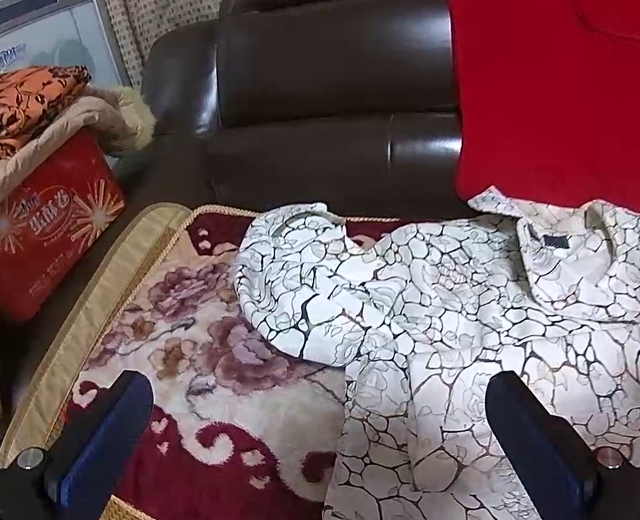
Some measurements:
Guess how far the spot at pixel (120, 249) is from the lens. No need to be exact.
578 millimetres

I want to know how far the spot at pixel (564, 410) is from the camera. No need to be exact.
265 millimetres

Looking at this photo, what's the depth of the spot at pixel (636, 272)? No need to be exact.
349 millimetres

